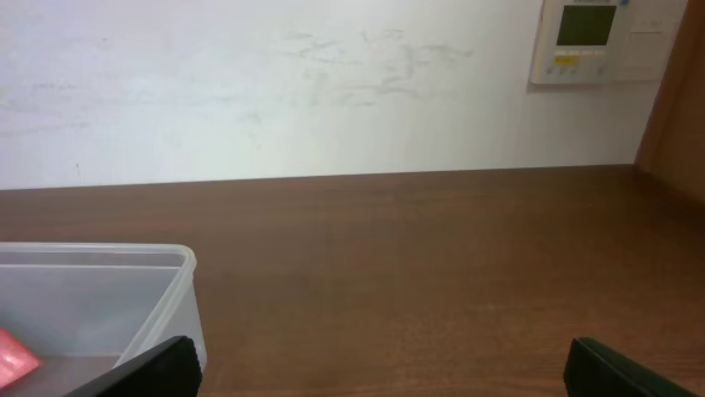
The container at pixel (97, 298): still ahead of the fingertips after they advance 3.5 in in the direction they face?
yes
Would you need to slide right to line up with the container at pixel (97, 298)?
no
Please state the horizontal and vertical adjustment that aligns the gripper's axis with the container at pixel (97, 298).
8.1 in left, 4.0 in down
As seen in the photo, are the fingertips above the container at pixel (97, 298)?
no
